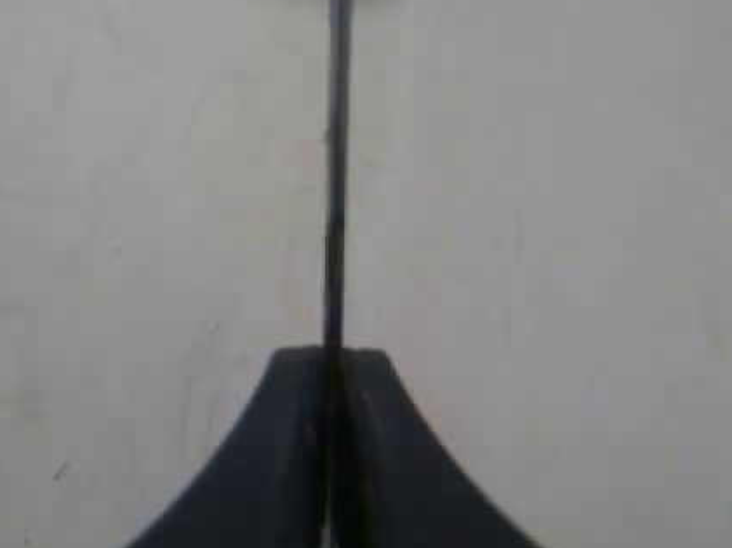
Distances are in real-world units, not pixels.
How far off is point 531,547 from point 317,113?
154 millimetres

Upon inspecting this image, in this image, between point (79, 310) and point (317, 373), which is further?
point (79, 310)

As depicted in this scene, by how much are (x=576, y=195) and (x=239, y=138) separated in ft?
0.313

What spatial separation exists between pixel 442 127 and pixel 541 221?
1.51 inches

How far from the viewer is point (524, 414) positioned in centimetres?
24.0

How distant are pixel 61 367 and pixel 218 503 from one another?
13.5 centimetres

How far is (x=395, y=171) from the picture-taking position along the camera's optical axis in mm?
222

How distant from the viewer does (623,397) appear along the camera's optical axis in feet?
0.816

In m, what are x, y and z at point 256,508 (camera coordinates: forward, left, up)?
(0.079, 0.010, -0.021)

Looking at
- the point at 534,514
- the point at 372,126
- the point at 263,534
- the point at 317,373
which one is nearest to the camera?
the point at 263,534

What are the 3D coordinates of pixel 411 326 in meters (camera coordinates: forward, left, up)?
(0.227, -0.012, -0.013)

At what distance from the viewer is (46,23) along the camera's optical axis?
19.3 cm

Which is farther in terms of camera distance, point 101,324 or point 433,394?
point 433,394

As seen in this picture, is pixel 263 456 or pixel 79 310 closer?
pixel 263 456

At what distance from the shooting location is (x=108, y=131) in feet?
0.655

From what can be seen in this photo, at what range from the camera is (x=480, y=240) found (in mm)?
232

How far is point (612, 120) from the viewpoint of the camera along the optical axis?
0.241 m

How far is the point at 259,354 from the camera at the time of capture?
21.6 cm

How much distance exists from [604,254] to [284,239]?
91mm

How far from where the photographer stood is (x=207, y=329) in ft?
0.693

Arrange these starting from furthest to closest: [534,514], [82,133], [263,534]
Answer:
1. [534,514]
2. [82,133]
3. [263,534]

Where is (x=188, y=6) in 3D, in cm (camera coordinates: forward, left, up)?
(20.3, 4.3, 6.5)

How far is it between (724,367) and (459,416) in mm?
83
